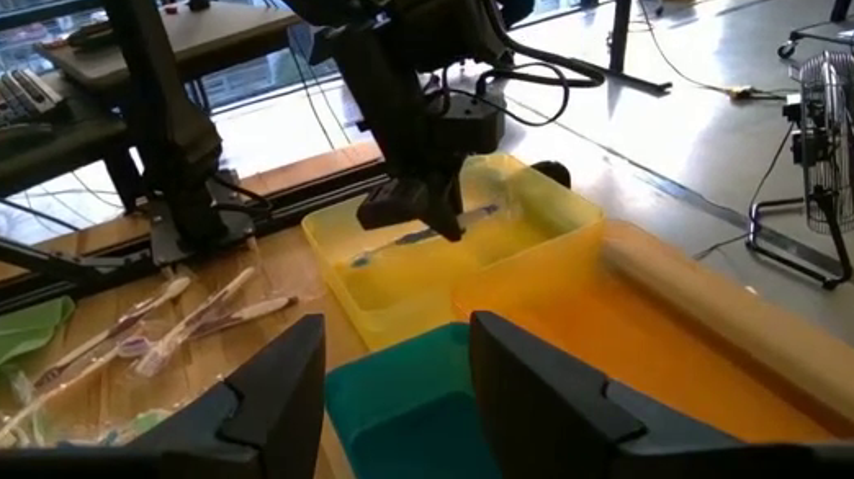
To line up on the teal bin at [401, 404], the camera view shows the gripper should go down.
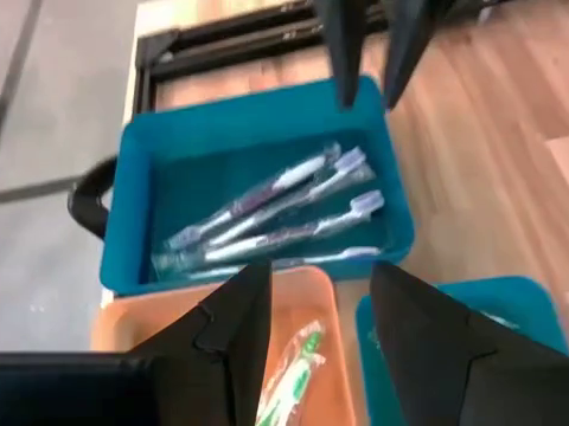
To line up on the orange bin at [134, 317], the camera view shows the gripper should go down.
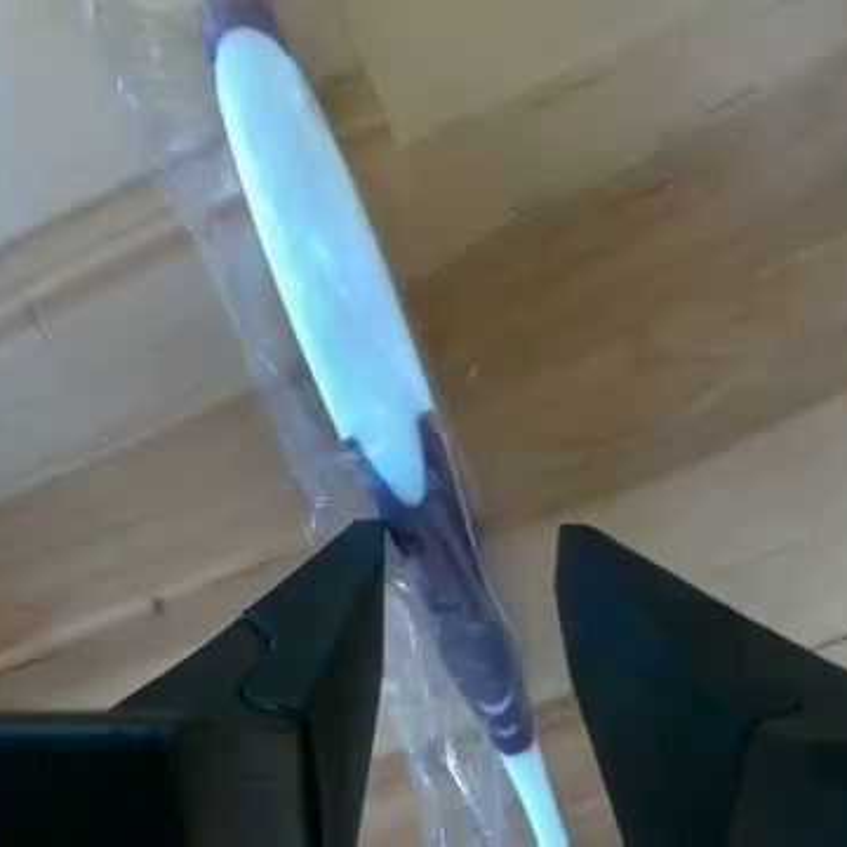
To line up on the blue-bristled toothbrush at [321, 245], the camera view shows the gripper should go up.
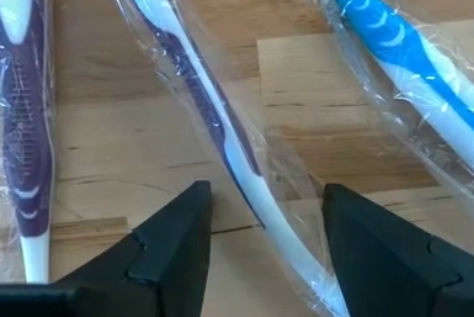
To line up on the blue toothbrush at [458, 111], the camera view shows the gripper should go up.
